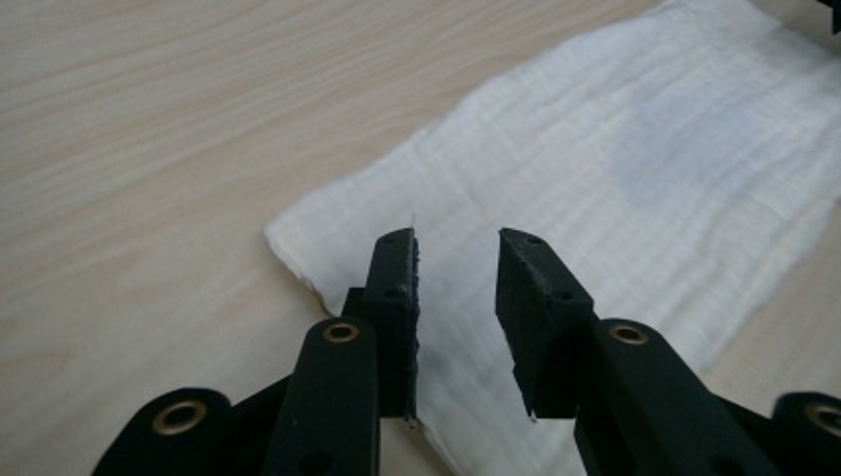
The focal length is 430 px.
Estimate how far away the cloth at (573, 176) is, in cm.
18.6
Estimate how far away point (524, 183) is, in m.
0.183
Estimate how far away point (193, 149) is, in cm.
17.8
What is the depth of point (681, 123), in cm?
21.2
